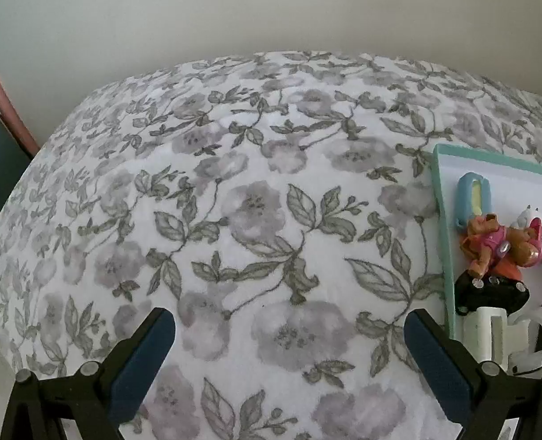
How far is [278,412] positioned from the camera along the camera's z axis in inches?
6.36

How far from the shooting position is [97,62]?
58.9cm

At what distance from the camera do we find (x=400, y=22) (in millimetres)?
372

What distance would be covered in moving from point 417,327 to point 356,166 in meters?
0.211

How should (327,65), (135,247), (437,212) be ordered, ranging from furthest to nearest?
1. (327,65)
2. (135,247)
3. (437,212)

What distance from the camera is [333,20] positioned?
0.414 metres

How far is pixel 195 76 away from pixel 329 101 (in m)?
0.295

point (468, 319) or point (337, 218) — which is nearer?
point (468, 319)

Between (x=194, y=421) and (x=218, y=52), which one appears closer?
(x=194, y=421)

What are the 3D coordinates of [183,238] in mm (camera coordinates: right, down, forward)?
(-87, 18, 262)

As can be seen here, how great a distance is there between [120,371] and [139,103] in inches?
21.64

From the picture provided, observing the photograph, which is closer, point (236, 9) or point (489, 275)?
point (489, 275)

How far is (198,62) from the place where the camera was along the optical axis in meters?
0.526

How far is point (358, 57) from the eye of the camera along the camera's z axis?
1.354ft

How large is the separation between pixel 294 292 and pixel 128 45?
73.8 centimetres

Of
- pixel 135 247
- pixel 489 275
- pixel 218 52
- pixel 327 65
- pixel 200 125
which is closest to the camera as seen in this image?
pixel 489 275

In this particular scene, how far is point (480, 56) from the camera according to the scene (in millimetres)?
348

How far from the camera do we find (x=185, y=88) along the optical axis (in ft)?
1.500

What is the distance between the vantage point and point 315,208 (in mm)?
252

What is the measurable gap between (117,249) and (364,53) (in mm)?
509

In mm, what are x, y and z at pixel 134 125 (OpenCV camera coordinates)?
(-245, -170, 423)

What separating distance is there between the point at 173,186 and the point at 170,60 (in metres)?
0.465

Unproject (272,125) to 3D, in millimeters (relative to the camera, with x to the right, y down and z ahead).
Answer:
(1, -121, 334)
